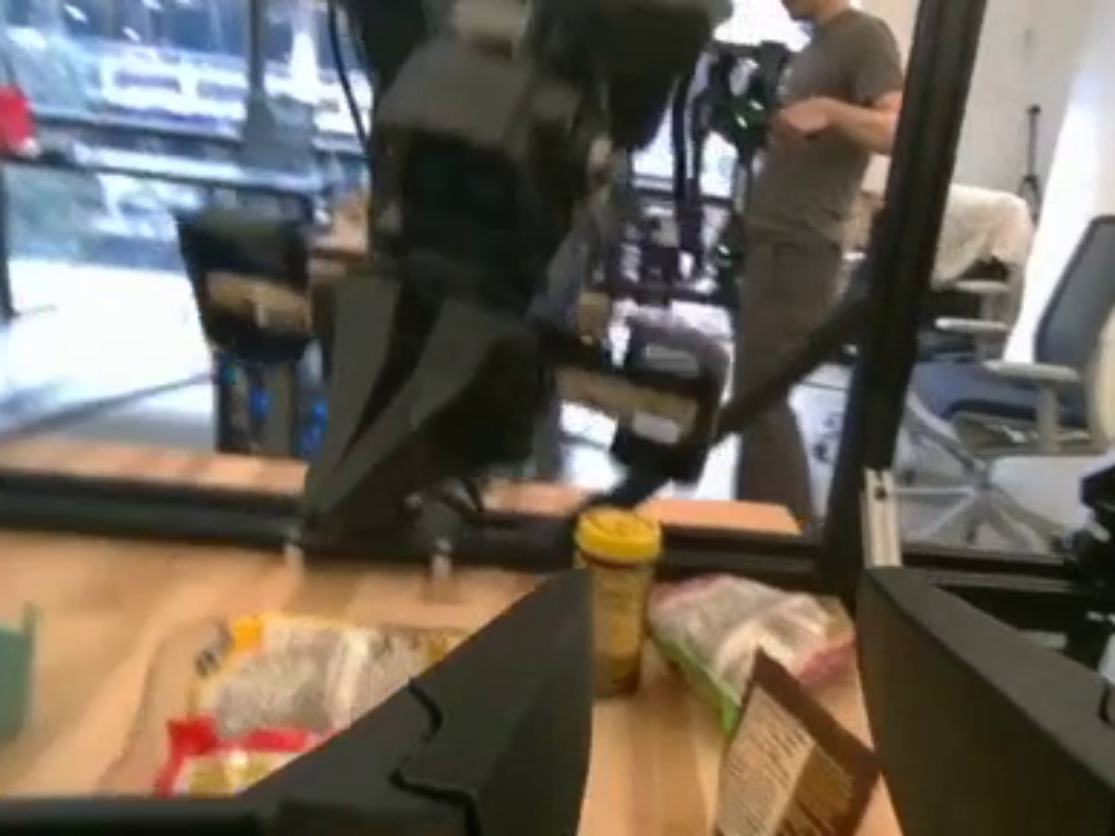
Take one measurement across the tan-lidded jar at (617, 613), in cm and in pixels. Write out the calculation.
Physical size ≈ 11.3 cm
Edges: (617, 509), (617, 693)
Size in the image = 693 - 509 = 184 px
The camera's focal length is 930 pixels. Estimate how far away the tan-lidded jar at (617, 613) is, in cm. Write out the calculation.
Distance from the camera = focal length × physical size / size in the image = 930 × 11.3 / 184 = 57.1 cm
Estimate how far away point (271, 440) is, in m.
1.99
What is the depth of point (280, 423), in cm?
198.1
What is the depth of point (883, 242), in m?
0.66
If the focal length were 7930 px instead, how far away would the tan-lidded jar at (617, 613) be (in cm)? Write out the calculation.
Distance from the camera = focal length × physical size / size in the image = 7930 × 11.3 / 184 = 487.0 cm
